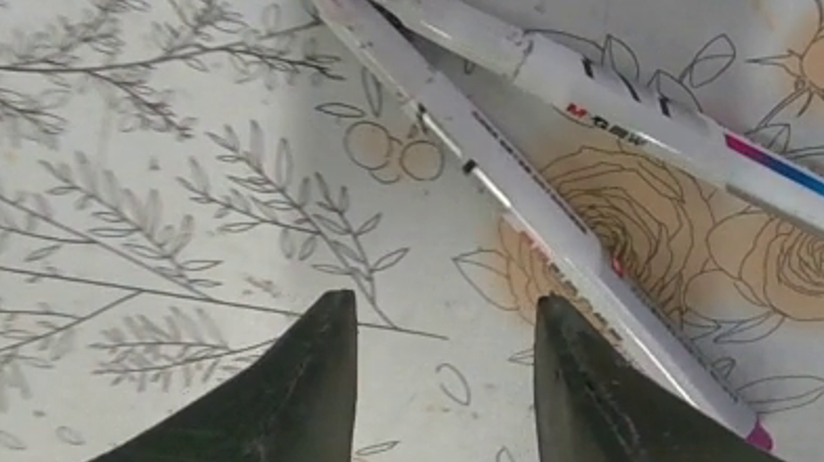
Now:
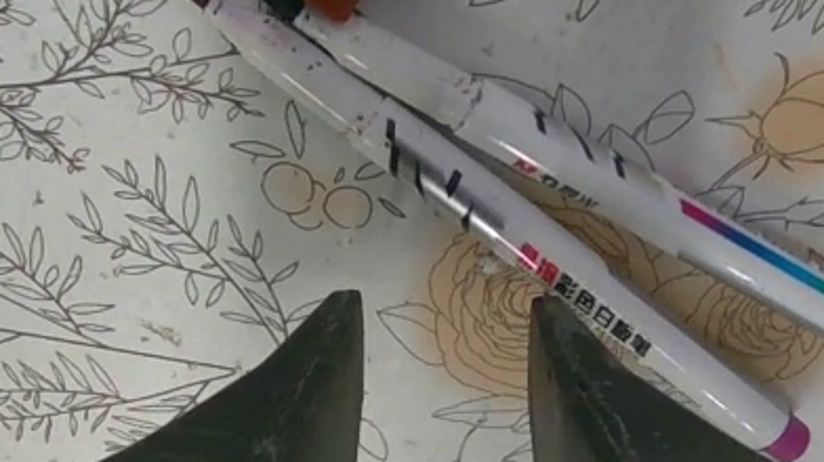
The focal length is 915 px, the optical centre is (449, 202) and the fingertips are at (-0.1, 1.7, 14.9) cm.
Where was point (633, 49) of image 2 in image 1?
out of view
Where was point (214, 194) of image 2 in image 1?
[304, 153]
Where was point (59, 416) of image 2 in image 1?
[175, 368]
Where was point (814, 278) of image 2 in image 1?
out of view
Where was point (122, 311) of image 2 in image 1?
[228, 267]
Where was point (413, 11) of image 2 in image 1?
out of view
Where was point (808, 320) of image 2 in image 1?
out of view
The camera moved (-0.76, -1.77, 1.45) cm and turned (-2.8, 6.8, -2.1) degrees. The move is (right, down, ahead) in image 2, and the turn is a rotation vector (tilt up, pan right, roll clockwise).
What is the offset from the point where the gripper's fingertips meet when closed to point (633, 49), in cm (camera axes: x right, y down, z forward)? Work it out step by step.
Match in image 1: out of view, so can't triangulate
Depth by eye ≈ 14.3 cm
Right of the camera = (x - centre x) * depth / focal length = (633 - 449) * 14.3 / 915 = 2.9 cm
Down from the camera = (y - centre y) * depth / focal length = (49 - 202) * 14.3 / 915 = -2.4 cm
From the fingertips = (right, down, depth) - fingertips = (2.9, -2.4, 14.3) - (-0.1, 1.7, 14.9) = (3.0, -4.1, -0.6) cm
Would the fingertips close on that exact spot? no
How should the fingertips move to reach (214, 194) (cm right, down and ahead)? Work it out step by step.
Match in image 1: (304, 153)
Lens distortion: small
With the camera's turn undone = (304, 153) rotated by (2.8, -6.8, 2.1) degrees = (192, 99)
Disparity in y = 99 - 194 = -95 px
Pixels from centre = 99 - 202 = -103 px
Depth = (focal length * move down - pixels from centre * move ahead) / disparity = (915 * (-1.77) - (-103) * 1.45) / (-95) = (-1619.55 - (-149.35)) / (-95) = -1470.2 / (-95) = 15.5 cm
Right of the camera = (x - centre x) * depth / focal length = (214 - 449) * 15.5 / 915 = -4.0 cm
Down from the camera = (y - centre y) * depth / focal length = (194 - 202) * 15.5 / 915 = -0.1 cm
From the fingertips = (right, down, depth) - fingertips = (-4.0, -0.1, 15.5) - (-0.1, 1.7, 14.9) = (-3.9, -1.8, 0.6) cm
Would the fingertips close on that exact spot? no
